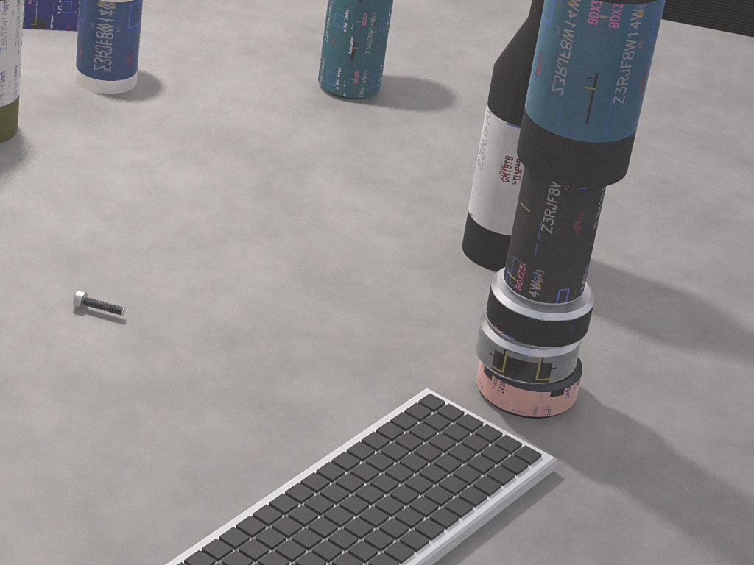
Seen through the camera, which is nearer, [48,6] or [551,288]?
[551,288]

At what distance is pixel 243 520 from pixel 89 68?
2.290 ft

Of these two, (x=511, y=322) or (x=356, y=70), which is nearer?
(x=511, y=322)

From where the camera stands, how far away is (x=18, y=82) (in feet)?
6.681

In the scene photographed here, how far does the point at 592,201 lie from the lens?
66.27 inches

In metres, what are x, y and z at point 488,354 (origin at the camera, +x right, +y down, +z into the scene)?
(0.091, 0.058, 1.759)

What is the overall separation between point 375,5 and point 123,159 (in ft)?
0.999

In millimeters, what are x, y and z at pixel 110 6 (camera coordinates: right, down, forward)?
(-260, -269, 2103)

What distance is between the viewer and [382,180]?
81.93 inches

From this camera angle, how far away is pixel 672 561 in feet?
5.401

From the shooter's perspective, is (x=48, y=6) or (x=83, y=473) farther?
(x=48, y=6)

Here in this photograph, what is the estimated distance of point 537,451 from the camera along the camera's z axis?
171.9 centimetres

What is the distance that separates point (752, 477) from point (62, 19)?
91.4cm

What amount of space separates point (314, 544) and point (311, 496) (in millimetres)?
58

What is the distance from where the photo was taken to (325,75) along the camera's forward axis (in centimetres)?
220.7

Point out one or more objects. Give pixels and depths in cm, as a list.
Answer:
- can (551, 240): 169.5 cm

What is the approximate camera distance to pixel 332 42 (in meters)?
2.182

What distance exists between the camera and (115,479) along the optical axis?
1.643 m
